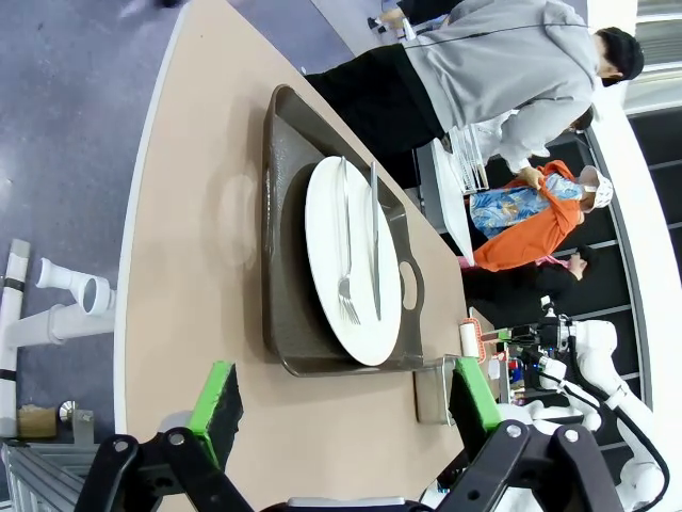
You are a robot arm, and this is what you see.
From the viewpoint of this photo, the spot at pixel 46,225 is 87.0cm away.
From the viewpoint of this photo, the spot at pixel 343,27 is 280.8cm away.
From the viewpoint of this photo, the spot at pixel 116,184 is 110.9cm away.
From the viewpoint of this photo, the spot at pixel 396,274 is 57.9cm away.
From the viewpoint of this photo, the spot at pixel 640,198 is 365.4cm away.
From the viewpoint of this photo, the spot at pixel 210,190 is 29.2cm away.
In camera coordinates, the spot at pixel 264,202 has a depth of 33.7cm.
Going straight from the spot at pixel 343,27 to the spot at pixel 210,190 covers 314.9cm.
